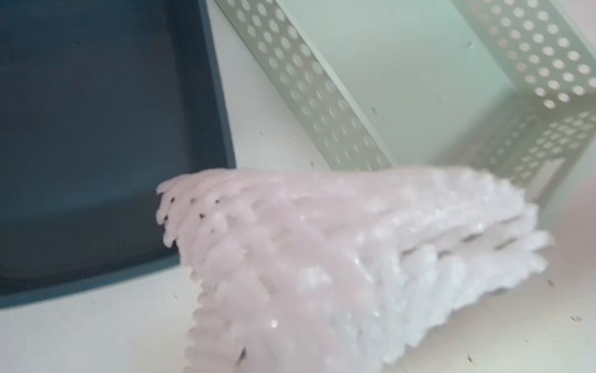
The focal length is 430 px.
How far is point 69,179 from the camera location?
27.0 centimetres

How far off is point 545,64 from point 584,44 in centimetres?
3.7

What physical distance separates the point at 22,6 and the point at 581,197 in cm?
52.4

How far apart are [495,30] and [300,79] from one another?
24.8cm

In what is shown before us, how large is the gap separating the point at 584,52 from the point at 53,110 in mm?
440

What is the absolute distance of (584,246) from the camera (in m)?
0.44

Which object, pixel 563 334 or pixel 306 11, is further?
pixel 563 334

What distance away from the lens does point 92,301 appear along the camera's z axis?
0.876 feet

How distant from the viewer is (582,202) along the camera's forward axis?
452 mm

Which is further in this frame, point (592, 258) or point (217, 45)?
point (592, 258)

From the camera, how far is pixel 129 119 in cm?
29.1

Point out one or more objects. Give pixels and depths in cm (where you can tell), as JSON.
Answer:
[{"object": "white foam net", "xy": [340, 261]}, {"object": "mint perforated basket", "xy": [410, 9], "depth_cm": 42.2}]

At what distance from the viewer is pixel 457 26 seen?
0.44 m

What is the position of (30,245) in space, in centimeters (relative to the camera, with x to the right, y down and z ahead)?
(-16.1, 3.2, 25.6)

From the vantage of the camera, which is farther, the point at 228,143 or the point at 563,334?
the point at 563,334

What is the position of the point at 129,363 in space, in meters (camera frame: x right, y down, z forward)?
(-0.102, 0.097, 0.270)

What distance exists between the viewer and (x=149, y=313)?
10.96 inches

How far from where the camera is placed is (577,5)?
20.98 inches
